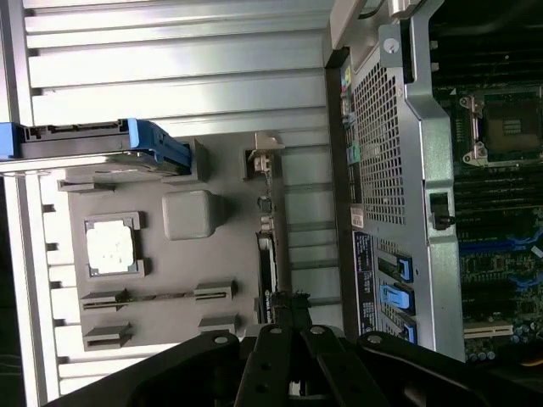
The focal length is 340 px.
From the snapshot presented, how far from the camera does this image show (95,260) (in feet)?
1.05

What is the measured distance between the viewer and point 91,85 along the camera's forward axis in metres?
0.34

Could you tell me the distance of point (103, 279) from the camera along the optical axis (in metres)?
0.32

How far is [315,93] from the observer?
34.1cm

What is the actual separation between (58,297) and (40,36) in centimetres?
27.1

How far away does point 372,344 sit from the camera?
10.0 centimetres

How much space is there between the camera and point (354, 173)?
309mm

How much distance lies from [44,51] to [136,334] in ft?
1.01

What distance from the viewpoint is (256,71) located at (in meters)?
0.34

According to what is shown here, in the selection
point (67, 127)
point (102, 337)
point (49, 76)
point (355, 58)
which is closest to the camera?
point (67, 127)

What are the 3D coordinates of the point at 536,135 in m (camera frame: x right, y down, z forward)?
(0.265, -0.072, 0.328)

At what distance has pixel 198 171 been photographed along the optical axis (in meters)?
0.31

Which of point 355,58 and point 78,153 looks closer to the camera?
point 78,153

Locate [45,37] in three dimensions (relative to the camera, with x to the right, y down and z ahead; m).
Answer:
(-0.232, -0.175, 0.340)

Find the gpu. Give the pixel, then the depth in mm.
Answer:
(268, 246), 268 mm

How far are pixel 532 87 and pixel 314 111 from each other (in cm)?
21.6

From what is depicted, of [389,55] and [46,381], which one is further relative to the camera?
[46,381]

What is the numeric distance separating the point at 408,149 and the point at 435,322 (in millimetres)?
98
